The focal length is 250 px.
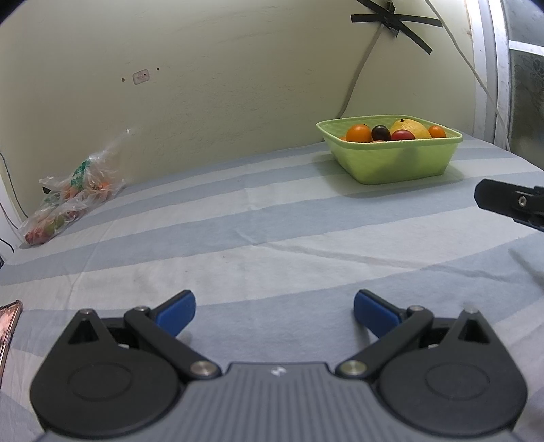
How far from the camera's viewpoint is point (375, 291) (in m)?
0.156

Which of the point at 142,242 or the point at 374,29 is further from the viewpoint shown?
the point at 374,29

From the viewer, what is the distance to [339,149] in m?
0.275

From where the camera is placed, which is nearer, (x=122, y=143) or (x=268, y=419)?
(x=268, y=419)

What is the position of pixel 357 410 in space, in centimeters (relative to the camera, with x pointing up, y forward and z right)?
(-4.0, 4.5, 1.8)

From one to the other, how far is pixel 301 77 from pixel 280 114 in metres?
0.083

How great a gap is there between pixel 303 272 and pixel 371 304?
75mm

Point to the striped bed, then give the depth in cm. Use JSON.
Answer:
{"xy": [237, 231], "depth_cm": 24.2}

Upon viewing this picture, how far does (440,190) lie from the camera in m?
0.239

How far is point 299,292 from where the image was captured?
0.552 ft

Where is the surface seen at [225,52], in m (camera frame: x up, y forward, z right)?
(0.327, 0.364, -0.094)

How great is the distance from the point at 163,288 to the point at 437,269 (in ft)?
0.711

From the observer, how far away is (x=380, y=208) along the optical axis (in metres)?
0.233

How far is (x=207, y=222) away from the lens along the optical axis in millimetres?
268

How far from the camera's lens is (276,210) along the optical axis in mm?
262

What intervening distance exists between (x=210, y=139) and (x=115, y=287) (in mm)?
346

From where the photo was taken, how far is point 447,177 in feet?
0.856

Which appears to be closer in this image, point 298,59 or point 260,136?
point 298,59
